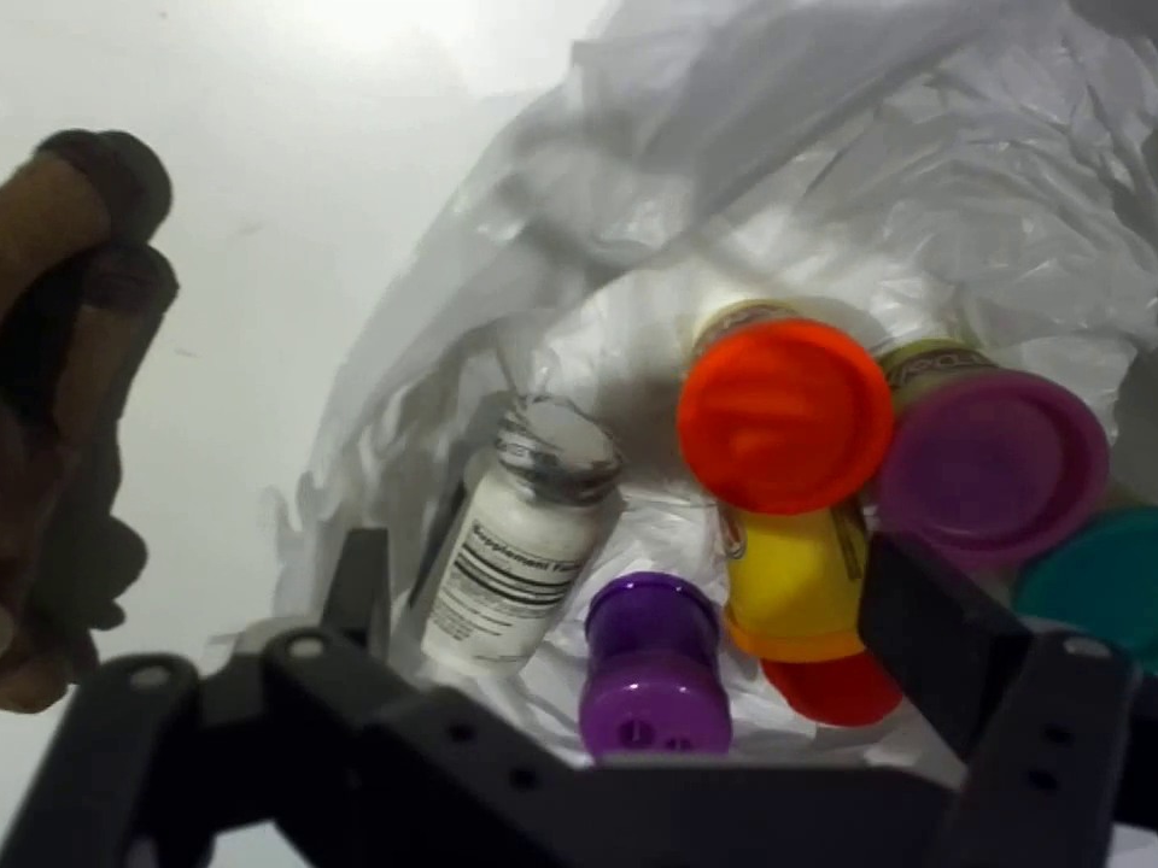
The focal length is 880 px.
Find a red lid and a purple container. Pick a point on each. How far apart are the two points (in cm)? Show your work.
Red lid: at (831, 690), depth ~ 26.5 cm
Purple container: at (655, 669), depth ~ 25.5 cm
Gap across the image ~ 5.5 cm
Depth gap = 26.5 - 25.5 = 1.0 cm
Total distance = sqrt(gap across the image**2 + depth gap**2) = sqrt(5.5**2 + 1.0**2) = 5.6 cm
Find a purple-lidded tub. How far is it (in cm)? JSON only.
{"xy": [995, 464], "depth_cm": 22.8}
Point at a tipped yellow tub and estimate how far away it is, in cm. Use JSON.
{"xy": [790, 580], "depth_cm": 25.0}
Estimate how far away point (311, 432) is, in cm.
30.6
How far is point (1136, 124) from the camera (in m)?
0.220
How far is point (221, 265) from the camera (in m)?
0.286
